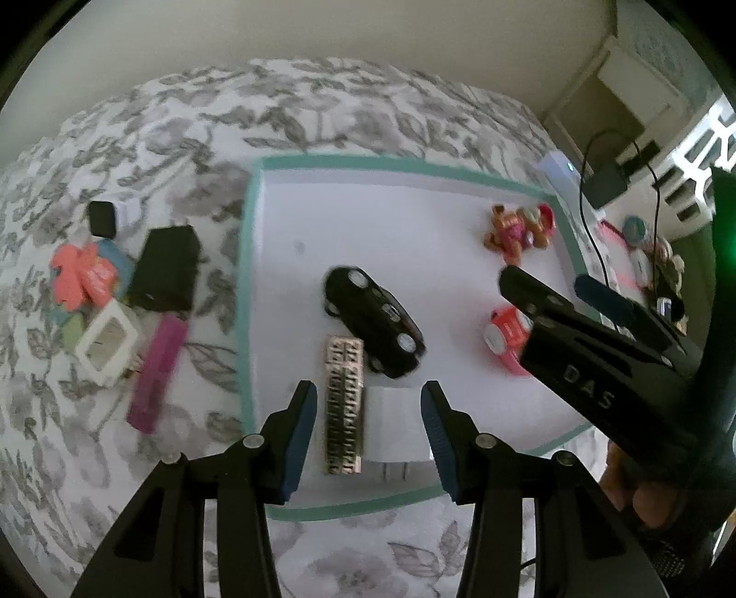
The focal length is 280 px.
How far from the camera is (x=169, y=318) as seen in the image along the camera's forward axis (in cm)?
15.0

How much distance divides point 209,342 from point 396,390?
120 mm

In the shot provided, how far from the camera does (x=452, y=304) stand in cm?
20.1

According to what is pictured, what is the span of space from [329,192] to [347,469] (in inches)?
7.69

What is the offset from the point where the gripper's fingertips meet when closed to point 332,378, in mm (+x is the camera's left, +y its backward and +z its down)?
(19, -24, 0)

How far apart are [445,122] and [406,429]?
0.331 metres

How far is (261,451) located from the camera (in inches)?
2.87

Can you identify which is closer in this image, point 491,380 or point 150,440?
point 150,440

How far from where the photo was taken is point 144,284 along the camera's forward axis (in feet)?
0.441

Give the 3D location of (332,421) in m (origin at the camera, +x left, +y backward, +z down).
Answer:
(0.019, -0.148, 0.058)

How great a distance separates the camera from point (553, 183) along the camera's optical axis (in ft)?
0.958

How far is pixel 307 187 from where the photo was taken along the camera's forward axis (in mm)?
203

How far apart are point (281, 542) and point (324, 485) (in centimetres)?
5.4

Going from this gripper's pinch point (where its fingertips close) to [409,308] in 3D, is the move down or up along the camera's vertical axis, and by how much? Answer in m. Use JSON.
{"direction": "up", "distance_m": 0.040}

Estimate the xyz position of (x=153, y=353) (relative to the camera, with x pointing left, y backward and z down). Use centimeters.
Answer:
(13.5, -14.1, 2.3)

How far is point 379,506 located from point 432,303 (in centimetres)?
13.8

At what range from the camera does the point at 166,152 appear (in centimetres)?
19.0

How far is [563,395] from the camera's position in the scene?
0.269 feet

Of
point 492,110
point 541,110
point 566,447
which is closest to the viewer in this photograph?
point 566,447

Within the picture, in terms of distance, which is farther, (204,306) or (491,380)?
(491,380)

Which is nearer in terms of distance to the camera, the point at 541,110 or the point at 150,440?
the point at 150,440

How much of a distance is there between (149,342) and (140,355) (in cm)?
1.1

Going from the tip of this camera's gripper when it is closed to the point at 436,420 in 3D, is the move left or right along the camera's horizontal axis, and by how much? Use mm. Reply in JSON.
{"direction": "right", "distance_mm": 26}

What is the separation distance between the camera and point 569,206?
288mm

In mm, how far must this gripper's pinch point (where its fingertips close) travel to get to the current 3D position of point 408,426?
36

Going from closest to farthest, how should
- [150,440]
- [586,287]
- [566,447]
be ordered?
1. [150,440]
2. [586,287]
3. [566,447]

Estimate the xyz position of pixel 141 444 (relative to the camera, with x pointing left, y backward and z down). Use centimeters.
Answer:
(15.1, -13.0, 8.6)
